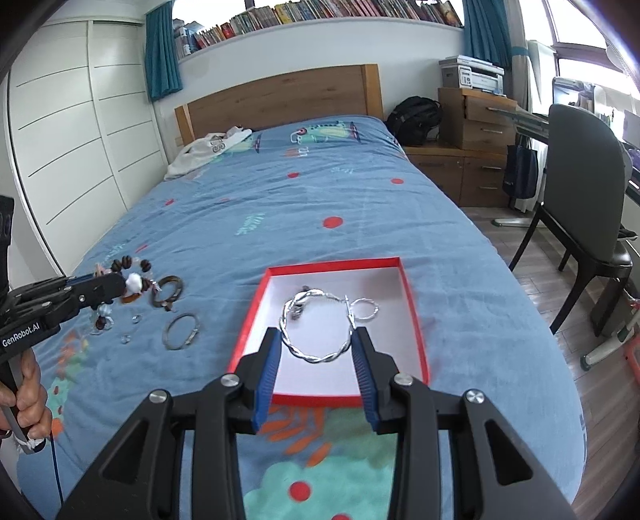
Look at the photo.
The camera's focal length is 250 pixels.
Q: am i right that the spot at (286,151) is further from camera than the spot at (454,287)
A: yes
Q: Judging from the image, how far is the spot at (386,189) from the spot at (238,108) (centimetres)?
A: 146.5
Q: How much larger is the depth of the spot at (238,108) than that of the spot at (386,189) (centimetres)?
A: 81.1
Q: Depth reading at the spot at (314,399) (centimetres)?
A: 20.9
